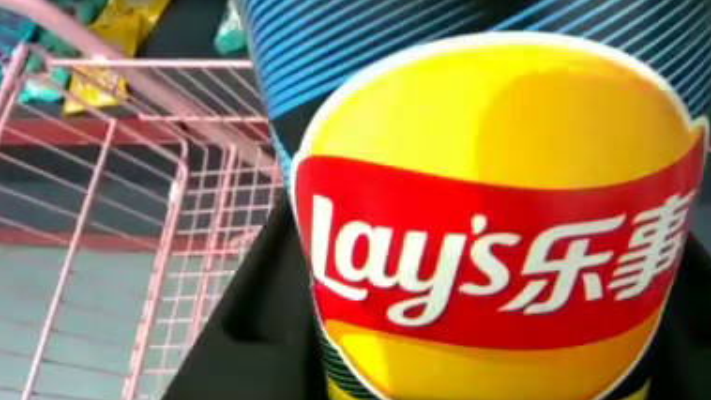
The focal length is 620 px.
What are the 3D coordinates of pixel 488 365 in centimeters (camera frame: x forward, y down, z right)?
(6.3, 1.7, 1.4)

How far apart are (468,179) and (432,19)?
0.56 inches

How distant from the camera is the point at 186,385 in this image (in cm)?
7.3

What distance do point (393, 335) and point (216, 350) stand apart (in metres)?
0.024

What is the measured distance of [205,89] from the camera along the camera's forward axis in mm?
614

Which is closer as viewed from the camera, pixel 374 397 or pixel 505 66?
pixel 505 66

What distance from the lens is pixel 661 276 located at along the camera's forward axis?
6.3 cm

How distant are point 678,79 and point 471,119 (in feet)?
0.063

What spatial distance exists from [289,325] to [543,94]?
4.6 centimetres

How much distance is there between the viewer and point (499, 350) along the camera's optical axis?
6.2 centimetres

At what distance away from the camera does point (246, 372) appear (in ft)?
0.242

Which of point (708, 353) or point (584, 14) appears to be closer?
point (584, 14)

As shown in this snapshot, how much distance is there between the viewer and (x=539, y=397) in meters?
0.065

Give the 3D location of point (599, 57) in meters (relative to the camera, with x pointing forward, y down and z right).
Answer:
(0.048, -0.012, 0.020)

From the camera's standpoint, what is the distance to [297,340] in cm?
7.8

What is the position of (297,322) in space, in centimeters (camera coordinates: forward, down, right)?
(8.1, 1.6, -0.7)

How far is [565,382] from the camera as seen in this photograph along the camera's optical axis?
64 millimetres

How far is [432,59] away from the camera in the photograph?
0.164 feet

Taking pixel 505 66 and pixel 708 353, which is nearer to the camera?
pixel 505 66
